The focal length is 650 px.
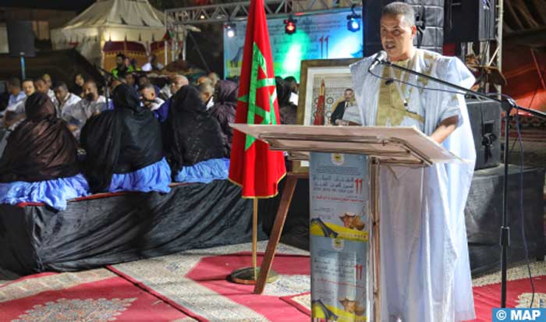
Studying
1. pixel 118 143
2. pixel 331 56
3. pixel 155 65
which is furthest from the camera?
pixel 155 65

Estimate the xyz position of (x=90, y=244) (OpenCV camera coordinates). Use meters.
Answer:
(-1.46, 0.67, 5.24)

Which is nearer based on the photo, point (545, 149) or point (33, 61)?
point (545, 149)

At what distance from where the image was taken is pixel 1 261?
17.1ft

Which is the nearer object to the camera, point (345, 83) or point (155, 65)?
point (345, 83)

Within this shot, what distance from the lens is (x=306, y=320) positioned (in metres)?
3.96

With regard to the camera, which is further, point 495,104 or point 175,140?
point 175,140

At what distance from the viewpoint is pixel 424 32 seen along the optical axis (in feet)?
14.8

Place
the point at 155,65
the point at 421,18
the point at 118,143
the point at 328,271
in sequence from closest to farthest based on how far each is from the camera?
the point at 328,271 → the point at 421,18 → the point at 118,143 → the point at 155,65

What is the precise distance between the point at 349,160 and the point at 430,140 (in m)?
0.53

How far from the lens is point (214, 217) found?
19.6 ft

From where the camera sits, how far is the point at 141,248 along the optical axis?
553 centimetres

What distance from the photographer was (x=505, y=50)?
1252 cm

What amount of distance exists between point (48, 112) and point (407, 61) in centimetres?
319

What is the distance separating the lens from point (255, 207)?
16.0 feet

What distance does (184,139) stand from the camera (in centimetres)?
595

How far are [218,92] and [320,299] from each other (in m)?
4.06

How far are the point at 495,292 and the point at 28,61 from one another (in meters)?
17.3

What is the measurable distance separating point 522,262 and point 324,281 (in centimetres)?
276

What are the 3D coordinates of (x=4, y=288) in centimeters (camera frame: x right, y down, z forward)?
(-193, 91, 471)

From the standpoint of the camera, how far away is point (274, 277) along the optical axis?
4.88 metres

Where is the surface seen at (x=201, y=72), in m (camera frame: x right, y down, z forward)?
(-1.54, -1.90, 14.10)

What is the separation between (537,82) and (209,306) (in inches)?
387
